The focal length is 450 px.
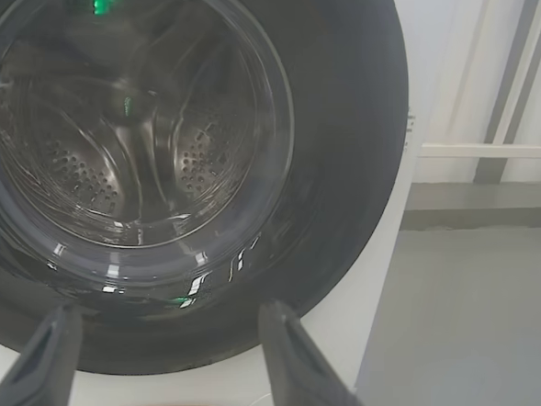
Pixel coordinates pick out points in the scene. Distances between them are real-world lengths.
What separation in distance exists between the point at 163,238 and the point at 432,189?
128.5 centimetres

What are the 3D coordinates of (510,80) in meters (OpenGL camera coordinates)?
(0.697, 0.359, -1.522)

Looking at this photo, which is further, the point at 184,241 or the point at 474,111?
the point at 474,111

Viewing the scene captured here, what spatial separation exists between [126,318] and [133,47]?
0.864ft

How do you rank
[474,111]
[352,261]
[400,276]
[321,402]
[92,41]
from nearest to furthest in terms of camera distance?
[321,402] → [92,41] → [352,261] → [400,276] → [474,111]

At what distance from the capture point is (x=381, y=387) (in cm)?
80.9

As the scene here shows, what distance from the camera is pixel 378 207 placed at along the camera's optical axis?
0.458 metres

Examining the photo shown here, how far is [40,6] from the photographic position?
35.6cm

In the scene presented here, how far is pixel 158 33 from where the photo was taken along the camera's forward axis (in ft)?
1.349

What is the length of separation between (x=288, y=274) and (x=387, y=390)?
453mm

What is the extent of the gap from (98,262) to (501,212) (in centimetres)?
137.1

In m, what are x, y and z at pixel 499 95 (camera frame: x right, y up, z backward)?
(0.674, 0.320, -1.537)

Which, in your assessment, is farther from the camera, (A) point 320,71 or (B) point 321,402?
(A) point 320,71

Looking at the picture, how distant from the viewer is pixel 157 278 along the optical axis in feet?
1.586

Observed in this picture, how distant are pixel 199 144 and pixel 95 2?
0.167 metres

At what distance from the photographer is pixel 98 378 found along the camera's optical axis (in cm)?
49.4

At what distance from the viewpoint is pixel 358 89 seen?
1.364ft

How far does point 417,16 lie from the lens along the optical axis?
0.449 meters

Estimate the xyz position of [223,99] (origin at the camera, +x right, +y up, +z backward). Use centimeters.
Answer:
(-4.7, 10.1, -45.8)

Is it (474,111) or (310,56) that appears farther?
(474,111)

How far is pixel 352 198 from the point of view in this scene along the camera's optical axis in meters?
0.452

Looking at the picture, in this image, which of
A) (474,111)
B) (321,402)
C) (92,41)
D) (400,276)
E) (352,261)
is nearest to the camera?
(321,402)

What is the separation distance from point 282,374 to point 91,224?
1.380ft
